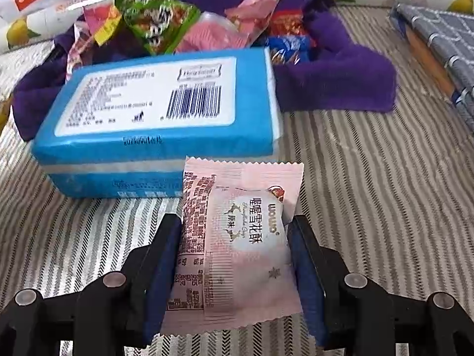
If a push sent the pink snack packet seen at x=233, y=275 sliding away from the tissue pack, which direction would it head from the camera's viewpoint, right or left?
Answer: right
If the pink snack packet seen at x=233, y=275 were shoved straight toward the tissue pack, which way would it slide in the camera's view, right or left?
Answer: left
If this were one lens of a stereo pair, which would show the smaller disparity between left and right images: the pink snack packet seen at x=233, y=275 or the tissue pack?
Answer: the tissue pack
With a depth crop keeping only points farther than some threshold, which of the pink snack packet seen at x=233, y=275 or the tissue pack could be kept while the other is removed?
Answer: the tissue pack
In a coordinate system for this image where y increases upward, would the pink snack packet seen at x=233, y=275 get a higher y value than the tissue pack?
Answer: no
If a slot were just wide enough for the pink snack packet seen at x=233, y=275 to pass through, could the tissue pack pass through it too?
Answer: no
